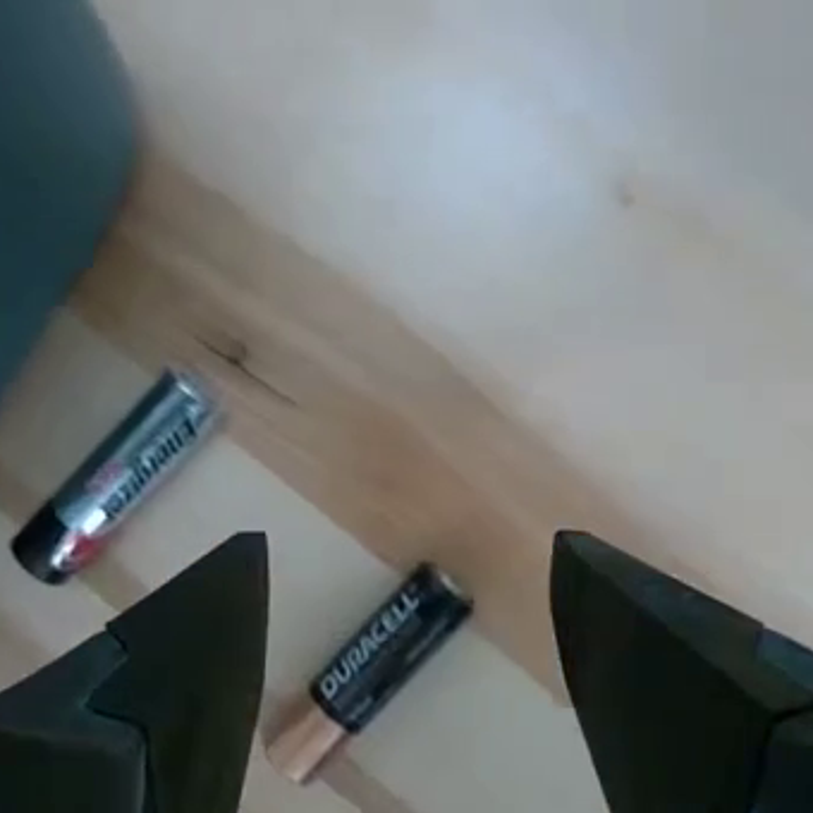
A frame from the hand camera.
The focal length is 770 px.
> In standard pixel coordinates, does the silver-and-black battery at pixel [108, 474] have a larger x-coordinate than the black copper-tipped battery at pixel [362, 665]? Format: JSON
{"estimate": "no"}
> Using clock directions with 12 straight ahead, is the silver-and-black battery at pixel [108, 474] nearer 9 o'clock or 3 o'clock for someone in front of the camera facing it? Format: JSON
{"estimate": "3 o'clock"}
